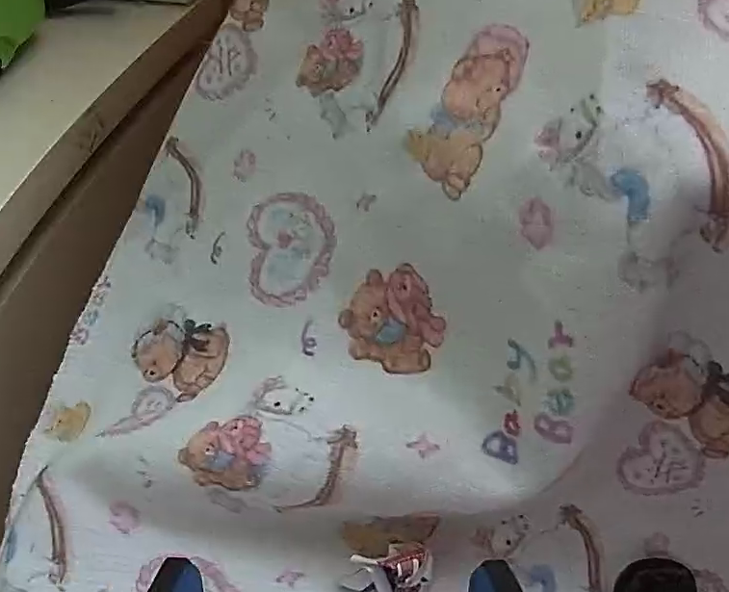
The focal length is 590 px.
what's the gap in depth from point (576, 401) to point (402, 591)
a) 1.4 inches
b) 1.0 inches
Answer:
b
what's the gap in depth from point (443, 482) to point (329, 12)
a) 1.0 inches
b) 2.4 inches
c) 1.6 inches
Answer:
c
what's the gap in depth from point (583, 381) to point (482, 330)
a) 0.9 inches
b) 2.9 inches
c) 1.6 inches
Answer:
a
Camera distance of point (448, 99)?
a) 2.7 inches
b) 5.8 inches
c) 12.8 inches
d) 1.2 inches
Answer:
b
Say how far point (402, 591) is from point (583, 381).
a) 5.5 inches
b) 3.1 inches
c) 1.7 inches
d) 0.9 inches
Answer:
b
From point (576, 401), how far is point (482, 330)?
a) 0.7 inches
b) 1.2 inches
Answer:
b
